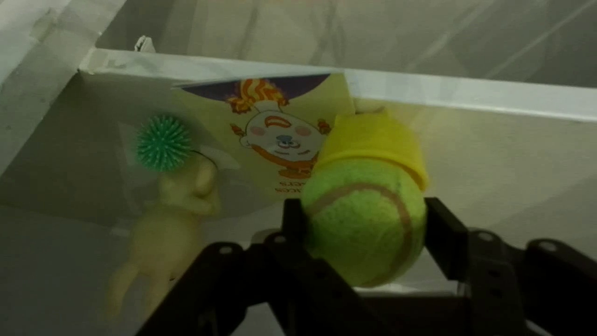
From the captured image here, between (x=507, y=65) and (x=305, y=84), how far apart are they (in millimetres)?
393

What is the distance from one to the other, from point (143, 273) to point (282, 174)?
122 mm

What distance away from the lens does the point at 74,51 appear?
205mm

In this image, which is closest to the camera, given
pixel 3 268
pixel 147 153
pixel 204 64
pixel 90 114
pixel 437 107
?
pixel 437 107

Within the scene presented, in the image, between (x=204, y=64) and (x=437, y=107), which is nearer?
(x=437, y=107)

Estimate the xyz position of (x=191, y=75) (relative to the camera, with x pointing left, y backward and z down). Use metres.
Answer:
(0.063, -0.197, -0.054)

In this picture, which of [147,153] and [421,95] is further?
[147,153]

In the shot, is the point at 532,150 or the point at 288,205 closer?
the point at 288,205

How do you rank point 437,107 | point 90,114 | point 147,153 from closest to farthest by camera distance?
1. point 437,107
2. point 147,153
3. point 90,114

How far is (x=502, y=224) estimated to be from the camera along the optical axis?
252 millimetres

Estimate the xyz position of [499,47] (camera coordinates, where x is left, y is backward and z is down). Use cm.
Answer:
(-24.8, -42.7, -15.3)

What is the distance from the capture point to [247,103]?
0.196m

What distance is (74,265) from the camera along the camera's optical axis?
0.560 metres

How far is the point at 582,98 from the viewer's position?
0.538ft

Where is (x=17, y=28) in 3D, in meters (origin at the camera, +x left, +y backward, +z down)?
(0.157, -0.190, -0.079)

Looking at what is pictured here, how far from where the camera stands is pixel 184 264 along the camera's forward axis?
0.242 metres

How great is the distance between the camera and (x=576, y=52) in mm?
408

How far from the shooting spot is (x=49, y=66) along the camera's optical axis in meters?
0.191

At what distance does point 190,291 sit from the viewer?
9.4 centimetres

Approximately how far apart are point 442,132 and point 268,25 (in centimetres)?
37.7

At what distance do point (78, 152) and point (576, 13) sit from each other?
53.6 cm

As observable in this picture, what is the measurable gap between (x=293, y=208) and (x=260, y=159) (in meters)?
0.110

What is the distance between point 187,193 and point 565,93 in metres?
0.237
